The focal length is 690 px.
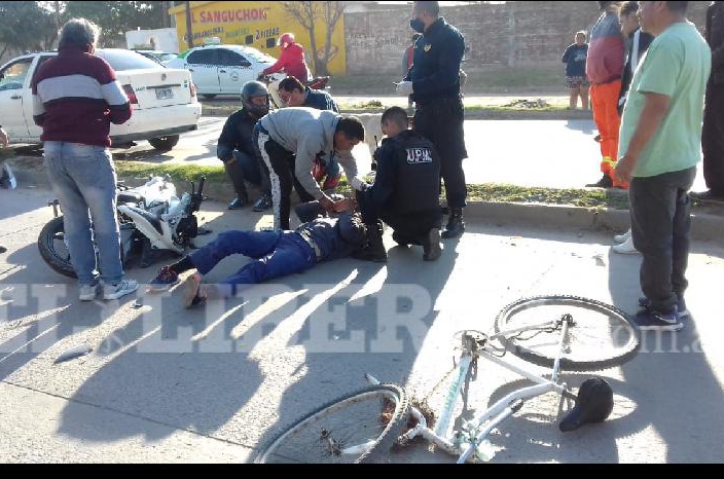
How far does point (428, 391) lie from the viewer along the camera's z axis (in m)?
3.58

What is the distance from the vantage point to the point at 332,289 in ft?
16.9

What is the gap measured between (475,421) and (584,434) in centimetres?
56

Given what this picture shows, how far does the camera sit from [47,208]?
27.1ft

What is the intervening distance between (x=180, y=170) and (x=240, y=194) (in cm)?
159

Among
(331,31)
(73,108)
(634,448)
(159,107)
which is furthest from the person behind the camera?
(331,31)

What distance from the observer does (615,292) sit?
4.76 m

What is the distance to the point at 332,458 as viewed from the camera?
287cm

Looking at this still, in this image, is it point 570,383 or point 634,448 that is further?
point 570,383

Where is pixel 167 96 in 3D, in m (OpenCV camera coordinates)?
(-3.14, -2.31, 11.08)

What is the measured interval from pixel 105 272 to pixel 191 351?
133 centimetres

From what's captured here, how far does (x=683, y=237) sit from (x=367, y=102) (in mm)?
15765

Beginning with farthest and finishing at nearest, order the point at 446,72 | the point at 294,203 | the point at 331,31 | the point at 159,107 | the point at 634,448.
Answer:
1. the point at 331,31
2. the point at 159,107
3. the point at 294,203
4. the point at 446,72
5. the point at 634,448

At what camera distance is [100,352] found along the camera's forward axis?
4.32 metres

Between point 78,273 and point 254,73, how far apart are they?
16.8 meters

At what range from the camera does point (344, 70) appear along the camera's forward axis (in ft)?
99.2

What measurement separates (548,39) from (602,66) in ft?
67.1

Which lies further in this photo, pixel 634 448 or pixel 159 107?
pixel 159 107

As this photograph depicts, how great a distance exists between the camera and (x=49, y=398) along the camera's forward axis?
12.3 ft

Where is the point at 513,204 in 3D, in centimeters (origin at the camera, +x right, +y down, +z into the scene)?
(146, -34, 663)

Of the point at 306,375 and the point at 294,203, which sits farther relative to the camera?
the point at 294,203

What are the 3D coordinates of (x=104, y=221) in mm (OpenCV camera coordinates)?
(-1878, -132, 5026)

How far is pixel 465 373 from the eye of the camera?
3.20 metres
